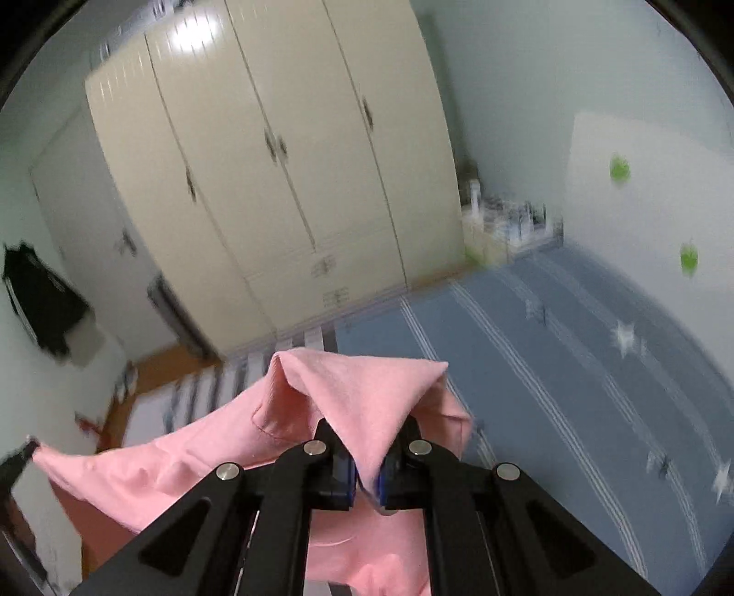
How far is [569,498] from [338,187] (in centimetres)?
137.6

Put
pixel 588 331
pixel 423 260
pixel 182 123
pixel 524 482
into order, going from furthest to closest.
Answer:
pixel 423 260
pixel 182 123
pixel 588 331
pixel 524 482

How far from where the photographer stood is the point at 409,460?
0.251ft

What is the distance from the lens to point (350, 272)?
1.46 meters

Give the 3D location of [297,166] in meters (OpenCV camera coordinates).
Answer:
(-0.300, -0.643, 1.090)

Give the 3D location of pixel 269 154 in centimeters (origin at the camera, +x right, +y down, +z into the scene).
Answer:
(-41.4, -68.3, 102.3)

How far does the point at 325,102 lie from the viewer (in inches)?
37.32

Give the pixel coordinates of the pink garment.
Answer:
(358, 399)

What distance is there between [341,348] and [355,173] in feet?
2.68

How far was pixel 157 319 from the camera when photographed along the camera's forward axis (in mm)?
1847

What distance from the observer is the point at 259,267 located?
131.6cm

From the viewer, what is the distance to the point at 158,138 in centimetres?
79.2

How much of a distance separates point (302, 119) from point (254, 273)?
0.78 m

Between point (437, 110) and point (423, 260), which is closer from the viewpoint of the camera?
point (437, 110)

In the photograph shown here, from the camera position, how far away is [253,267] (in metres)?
1.31

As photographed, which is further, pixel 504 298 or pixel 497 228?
pixel 497 228

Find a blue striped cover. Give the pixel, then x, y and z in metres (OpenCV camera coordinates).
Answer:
[574, 367], at (0.521, 0.139, 0.546)

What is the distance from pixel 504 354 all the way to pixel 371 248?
938 millimetres

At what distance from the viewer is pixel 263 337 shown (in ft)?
5.05
